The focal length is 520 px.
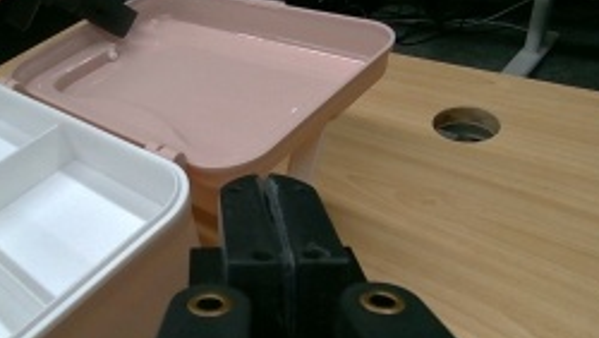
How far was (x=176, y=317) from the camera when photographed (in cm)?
6.5

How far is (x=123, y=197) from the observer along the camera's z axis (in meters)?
0.242

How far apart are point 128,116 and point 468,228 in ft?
0.751

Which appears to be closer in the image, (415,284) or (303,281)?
(303,281)

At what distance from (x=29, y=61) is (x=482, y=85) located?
0.375m

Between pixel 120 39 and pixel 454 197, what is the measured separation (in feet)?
0.884

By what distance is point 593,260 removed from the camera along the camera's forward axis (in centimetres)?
33.3

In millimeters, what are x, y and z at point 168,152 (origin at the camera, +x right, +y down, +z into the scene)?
(-58, -7, 225)

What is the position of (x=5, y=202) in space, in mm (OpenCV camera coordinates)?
(-147, 17, 242)

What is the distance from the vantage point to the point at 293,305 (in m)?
0.079

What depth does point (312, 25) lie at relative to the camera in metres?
0.352

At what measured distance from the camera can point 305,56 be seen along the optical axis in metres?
0.354

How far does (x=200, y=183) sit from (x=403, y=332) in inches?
7.19

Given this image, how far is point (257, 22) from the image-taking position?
1.234 feet

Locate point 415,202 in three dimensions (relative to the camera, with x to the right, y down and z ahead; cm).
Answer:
(7.9, 2.4, 38.0)

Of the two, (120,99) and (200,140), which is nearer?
(200,140)

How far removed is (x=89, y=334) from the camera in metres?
0.180

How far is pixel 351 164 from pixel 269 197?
1.027 feet

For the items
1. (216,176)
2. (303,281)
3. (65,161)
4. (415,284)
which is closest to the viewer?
(303,281)

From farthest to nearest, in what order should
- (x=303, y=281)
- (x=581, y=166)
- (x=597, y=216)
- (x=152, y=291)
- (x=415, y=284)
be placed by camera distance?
(x=581, y=166) → (x=597, y=216) → (x=415, y=284) → (x=152, y=291) → (x=303, y=281)

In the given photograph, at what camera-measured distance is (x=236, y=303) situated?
69 millimetres

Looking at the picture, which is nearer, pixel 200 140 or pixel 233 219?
pixel 233 219

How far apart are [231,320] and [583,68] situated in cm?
187.7
